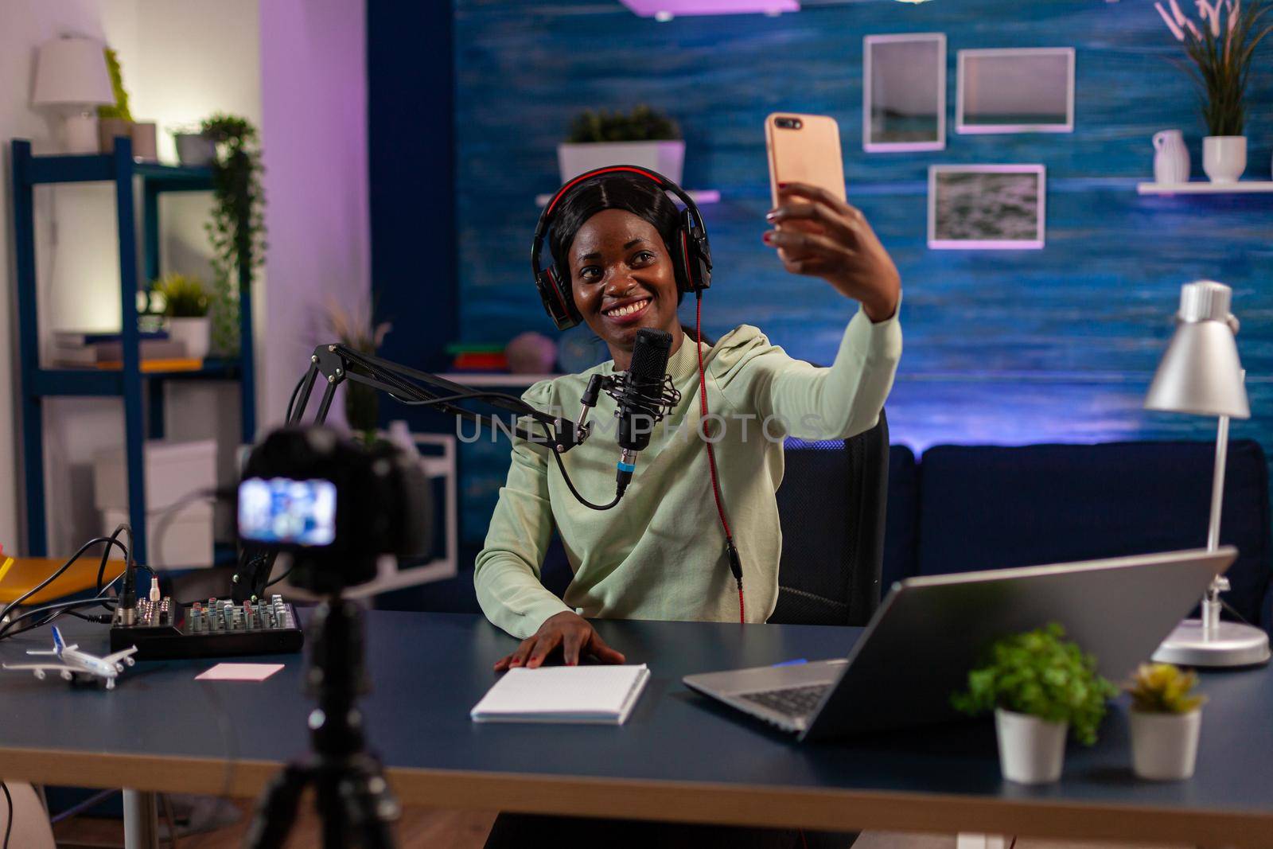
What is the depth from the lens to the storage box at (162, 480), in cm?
330.1
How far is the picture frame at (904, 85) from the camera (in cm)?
377.0
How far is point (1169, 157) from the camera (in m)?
3.54
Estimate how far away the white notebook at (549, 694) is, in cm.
116.7
